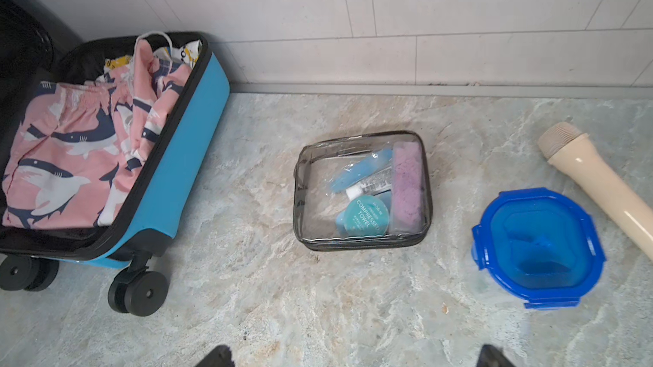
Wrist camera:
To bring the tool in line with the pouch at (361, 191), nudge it right.
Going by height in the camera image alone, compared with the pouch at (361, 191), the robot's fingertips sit lower.
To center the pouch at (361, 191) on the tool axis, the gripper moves 2 centimetres right and 10 centimetres down.
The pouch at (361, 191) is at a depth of 43 centimetres.
